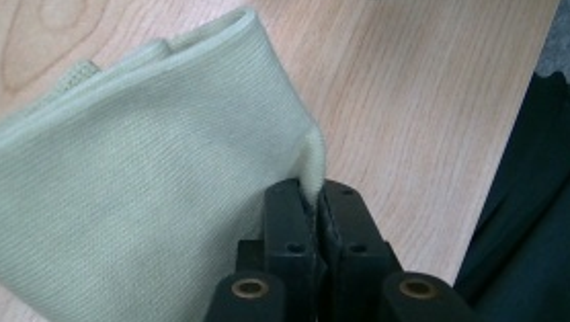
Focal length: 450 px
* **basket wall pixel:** no basket wall in this image
